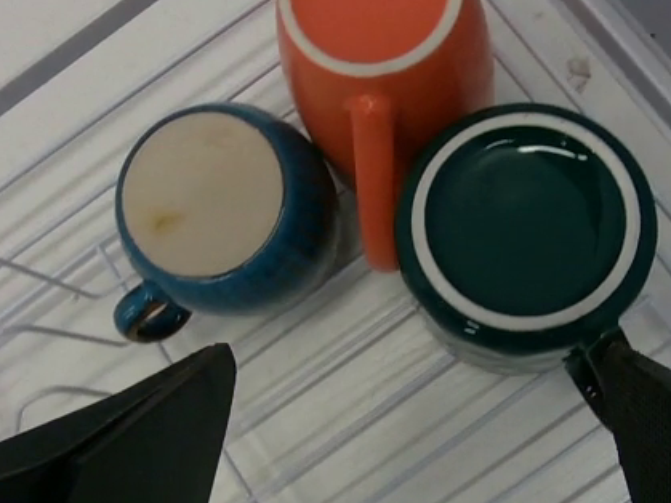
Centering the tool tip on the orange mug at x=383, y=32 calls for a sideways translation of 1.0 centimetres to the left.
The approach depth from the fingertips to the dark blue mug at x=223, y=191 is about 8.8 centimetres.
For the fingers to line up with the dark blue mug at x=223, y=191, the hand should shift 7.0 centimetres to the left.
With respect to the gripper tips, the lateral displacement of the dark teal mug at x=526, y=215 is 3.4 centimetres to the right.
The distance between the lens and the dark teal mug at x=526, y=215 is 19.3 centimetres.
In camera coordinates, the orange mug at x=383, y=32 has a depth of 18.9 centimetres.
